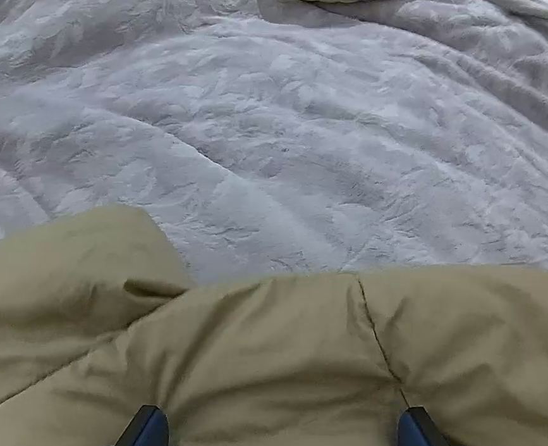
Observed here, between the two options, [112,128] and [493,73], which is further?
[493,73]

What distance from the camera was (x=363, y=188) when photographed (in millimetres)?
293

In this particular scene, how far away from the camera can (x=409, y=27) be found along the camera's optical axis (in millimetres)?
488

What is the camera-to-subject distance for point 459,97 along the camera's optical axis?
38.0 centimetres

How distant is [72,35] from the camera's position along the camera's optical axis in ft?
1.42

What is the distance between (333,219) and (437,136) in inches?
5.69

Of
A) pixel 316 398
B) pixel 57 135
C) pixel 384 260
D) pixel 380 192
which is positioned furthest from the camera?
pixel 57 135

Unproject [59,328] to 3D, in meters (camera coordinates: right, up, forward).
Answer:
(-0.091, -0.040, 0.143)

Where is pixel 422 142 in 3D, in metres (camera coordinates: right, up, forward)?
(0.130, 0.077, 0.326)

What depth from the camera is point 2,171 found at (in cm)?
31.7

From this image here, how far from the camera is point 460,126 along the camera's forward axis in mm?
342

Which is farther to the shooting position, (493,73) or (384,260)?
(493,73)

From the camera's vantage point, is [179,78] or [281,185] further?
[179,78]

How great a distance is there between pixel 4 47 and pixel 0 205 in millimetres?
305

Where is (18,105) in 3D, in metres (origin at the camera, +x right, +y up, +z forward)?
(-0.288, 0.152, 0.365)

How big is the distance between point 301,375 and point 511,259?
0.695 feet

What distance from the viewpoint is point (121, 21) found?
1.484 feet

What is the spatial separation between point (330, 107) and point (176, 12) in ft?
0.95

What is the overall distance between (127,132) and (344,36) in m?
0.31

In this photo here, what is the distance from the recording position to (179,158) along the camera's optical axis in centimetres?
31.8

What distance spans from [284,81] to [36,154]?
0.840ft

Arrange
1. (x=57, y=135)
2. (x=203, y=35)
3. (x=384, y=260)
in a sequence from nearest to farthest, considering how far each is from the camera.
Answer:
(x=384, y=260) → (x=57, y=135) → (x=203, y=35)

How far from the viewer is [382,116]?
0.35 metres
